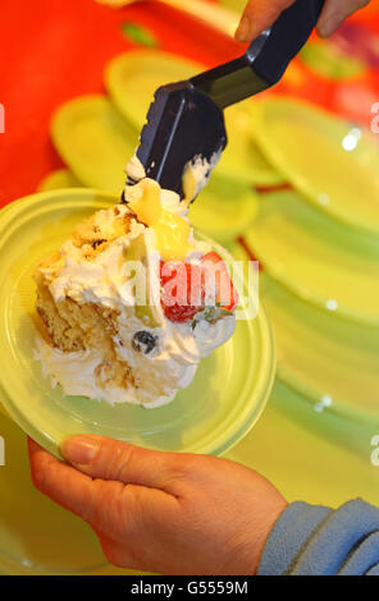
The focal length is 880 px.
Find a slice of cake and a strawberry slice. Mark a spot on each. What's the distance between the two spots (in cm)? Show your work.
Slice of cake: pixel (132, 302), depth: about 49.1 cm
Strawberry slice: pixel (196, 288), depth: about 48.9 cm
Offset across the image: about 3.6 cm
Depth offset = 49.1 - 48.9 = 0.2 cm
Straight-line distance = sqrt(offset across the image^2 + depth offset^2) = sqrt(3.6^2 + 0.2^2) = 3.6 cm
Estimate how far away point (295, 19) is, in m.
0.581
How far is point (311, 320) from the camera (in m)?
0.732
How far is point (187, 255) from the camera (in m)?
0.497
